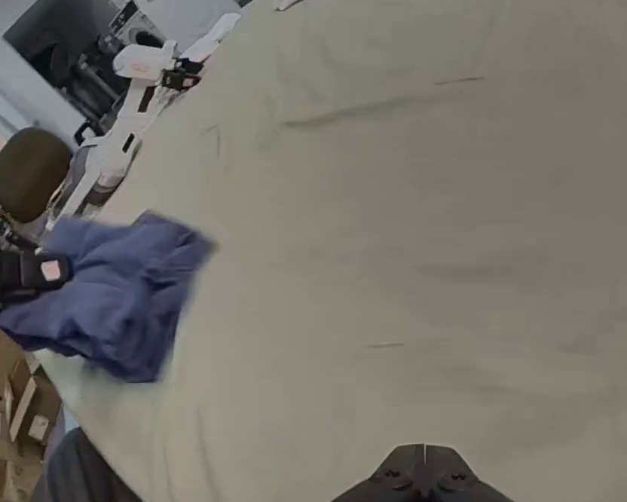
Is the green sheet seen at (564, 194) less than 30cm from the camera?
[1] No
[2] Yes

2

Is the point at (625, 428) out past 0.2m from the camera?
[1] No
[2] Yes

1

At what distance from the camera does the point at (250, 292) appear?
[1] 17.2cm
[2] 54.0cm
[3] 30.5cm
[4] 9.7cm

3

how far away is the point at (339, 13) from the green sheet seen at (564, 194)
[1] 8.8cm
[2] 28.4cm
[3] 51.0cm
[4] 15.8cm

3

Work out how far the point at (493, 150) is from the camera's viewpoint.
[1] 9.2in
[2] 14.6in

1

